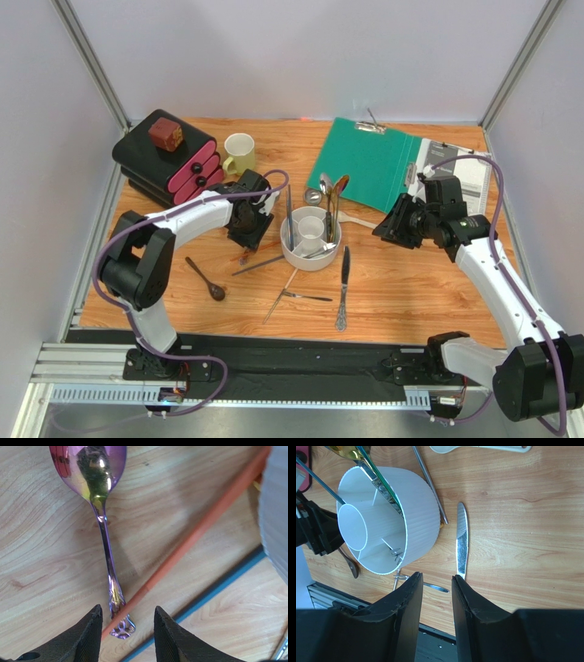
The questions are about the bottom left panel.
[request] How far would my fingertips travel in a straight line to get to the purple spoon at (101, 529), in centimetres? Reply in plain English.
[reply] Measured from the fingertips, the purple spoon at (101, 529) is 5.2 cm away.
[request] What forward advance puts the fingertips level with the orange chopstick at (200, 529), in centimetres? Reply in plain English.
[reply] Looking down the gripper's axis, the fingertips are behind the orange chopstick at (200, 529) by 3.5 cm.
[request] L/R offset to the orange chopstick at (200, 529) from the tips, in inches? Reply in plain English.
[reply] In the left-right direction, the orange chopstick at (200, 529) is displaced from the claw by 1.7 in right.
